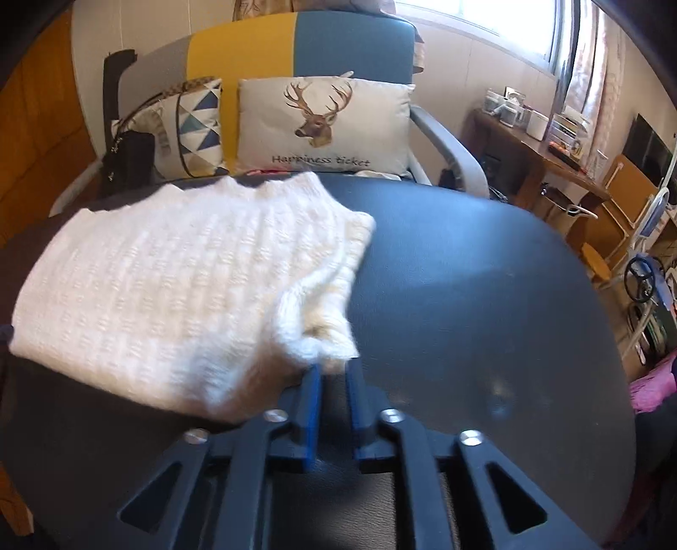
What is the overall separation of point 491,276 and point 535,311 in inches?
2.44

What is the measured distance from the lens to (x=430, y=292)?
8.58 inches

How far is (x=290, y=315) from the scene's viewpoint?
135 mm

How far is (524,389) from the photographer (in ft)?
0.529

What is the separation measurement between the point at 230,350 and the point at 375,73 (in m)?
0.856

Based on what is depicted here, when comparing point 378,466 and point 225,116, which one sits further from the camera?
point 225,116

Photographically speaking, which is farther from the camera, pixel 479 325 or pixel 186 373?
pixel 479 325

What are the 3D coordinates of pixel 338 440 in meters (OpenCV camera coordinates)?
(0.003, 0.091, 0.142)

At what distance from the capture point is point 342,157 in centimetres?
65.0

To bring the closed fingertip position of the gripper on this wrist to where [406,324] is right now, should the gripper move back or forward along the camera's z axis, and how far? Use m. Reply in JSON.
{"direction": "forward", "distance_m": 0.070}

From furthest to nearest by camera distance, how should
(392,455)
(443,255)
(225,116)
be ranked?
(225,116) > (443,255) > (392,455)

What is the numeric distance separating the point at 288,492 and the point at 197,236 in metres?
0.210

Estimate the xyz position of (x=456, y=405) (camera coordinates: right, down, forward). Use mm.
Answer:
(88, 80, 159)

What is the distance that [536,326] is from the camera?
196 mm

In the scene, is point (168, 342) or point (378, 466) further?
point (168, 342)

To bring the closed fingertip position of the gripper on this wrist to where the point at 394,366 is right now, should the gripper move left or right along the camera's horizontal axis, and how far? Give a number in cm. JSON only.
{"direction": "right", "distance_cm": 4.3}

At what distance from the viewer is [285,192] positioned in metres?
0.247

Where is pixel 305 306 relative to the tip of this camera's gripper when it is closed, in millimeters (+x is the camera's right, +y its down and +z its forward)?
(-18, -29, 25)

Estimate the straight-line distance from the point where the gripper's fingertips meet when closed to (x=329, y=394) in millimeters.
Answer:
40

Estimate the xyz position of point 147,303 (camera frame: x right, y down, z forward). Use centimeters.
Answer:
(-14.3, 0.7, 16.3)

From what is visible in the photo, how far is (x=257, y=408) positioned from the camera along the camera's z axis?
12.8 centimetres

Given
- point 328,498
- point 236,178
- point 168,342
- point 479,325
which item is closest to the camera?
point 328,498

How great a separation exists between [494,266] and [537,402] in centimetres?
15.0

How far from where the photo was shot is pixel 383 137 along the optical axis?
0.617 meters

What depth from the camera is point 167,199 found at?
26.4cm

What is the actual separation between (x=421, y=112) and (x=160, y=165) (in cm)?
85.8

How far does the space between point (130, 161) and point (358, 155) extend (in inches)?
26.76
